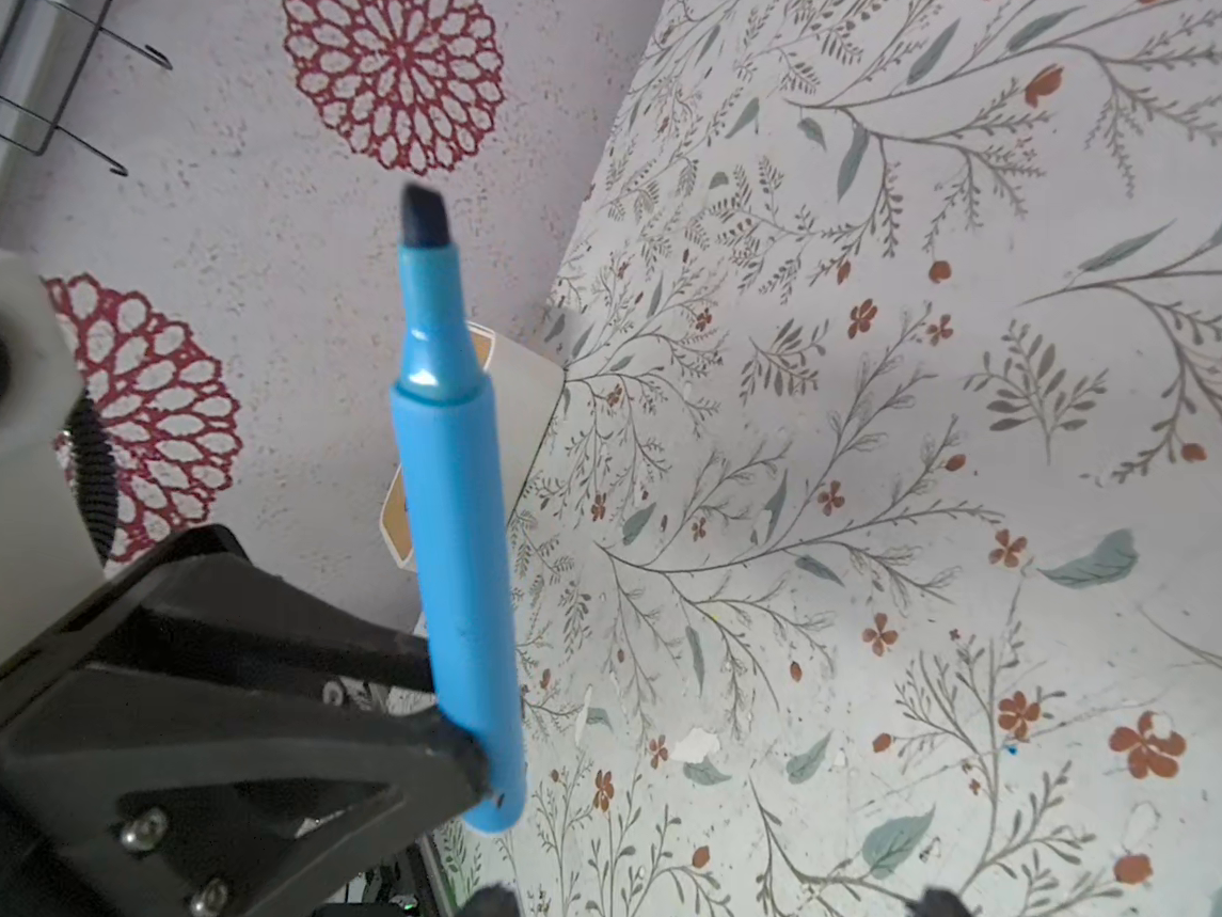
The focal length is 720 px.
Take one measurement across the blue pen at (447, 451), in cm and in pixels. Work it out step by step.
Physical size ~ 11.2 cm
Opposite edges: (420, 187), (488, 832)
Size in pixels = sqrt((488 - 420)**2 + (832 - 187)**2) = 649 px
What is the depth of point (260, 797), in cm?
15.1
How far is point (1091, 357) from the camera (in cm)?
23.3
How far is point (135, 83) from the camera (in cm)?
51.2
